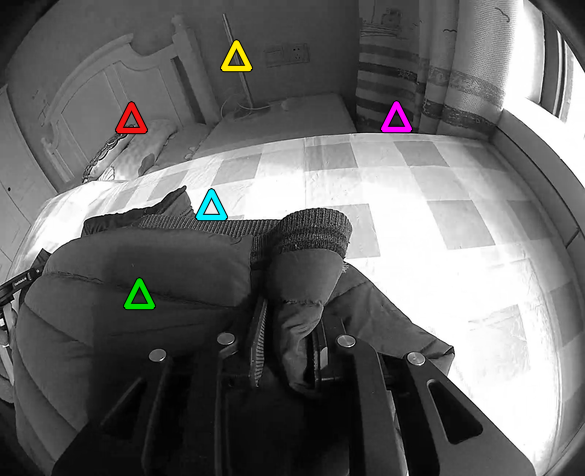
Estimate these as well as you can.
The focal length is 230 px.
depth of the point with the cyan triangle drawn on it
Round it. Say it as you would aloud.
twenty-three centimetres
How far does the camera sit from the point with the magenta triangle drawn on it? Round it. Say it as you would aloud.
fifty-four centimetres
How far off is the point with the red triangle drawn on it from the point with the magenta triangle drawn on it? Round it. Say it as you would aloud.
one hundred twenty centimetres
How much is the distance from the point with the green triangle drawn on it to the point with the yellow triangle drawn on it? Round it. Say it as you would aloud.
eighty-nine centimetres
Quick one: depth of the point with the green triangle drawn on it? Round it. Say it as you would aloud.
fourteen centimetres
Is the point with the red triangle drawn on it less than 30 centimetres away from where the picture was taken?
no
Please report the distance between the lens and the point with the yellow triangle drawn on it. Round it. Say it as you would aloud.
sixty-one centimetres
